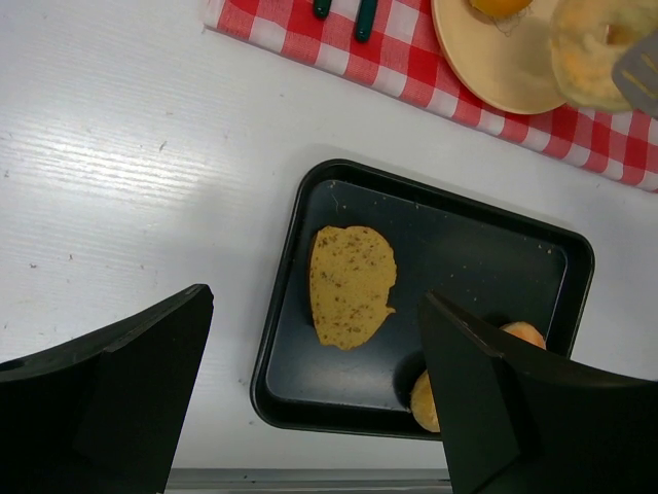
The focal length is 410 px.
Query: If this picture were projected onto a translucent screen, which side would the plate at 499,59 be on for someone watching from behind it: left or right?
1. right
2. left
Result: 2
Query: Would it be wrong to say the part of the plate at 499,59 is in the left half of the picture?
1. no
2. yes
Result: 2
